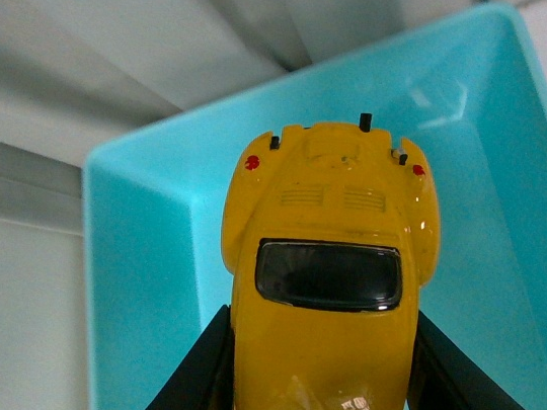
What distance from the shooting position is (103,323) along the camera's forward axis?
0.231 meters

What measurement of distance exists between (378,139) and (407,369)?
0.047 m

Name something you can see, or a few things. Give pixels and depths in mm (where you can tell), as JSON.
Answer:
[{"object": "yellow beetle toy", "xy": [326, 298], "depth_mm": 72}, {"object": "turquoise bin", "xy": [141, 278]}]

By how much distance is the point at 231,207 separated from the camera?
0.084m

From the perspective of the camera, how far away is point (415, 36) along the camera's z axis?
186 mm

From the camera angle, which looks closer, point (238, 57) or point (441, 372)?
point (441, 372)

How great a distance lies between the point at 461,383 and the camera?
0.067m

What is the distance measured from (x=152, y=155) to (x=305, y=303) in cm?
19.9

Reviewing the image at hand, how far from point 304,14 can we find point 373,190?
17.6 cm

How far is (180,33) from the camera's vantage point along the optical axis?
20.3 cm

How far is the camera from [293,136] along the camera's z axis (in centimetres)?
8.8

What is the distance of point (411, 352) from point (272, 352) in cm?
2.7

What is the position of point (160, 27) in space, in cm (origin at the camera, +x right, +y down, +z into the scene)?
(-5.4, -8.5, 19.7)

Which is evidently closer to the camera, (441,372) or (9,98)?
(441,372)

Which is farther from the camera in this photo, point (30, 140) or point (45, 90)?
point (30, 140)

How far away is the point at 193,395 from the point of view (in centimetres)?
6.5

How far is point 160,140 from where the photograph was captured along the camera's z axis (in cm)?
23.2

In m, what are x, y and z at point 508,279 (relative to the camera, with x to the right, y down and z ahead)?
(0.139, 0.044, 0.236)
